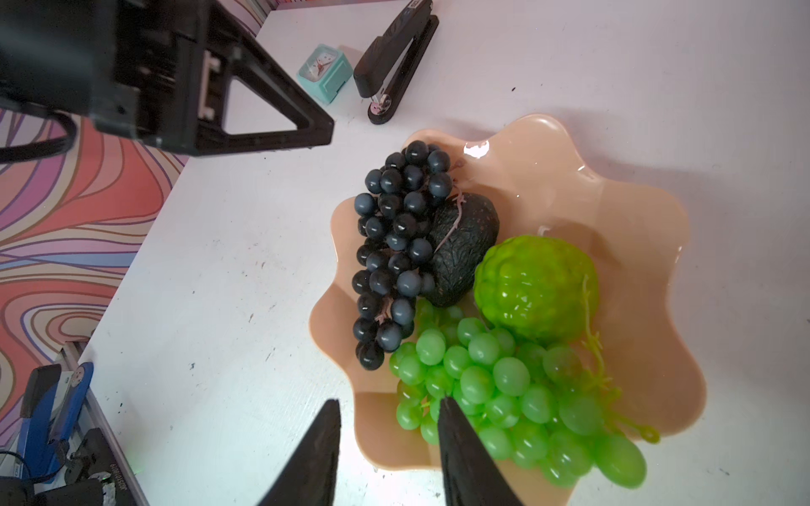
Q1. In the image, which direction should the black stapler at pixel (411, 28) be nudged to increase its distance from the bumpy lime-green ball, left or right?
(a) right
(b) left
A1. b

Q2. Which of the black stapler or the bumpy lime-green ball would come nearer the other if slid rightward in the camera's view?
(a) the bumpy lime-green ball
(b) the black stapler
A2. b

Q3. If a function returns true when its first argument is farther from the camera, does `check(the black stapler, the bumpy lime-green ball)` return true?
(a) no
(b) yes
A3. b

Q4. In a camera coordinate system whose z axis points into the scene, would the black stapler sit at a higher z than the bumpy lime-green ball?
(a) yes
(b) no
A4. a

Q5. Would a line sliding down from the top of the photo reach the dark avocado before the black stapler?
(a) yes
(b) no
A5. b

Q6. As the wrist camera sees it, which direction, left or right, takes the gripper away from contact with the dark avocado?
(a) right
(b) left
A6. b

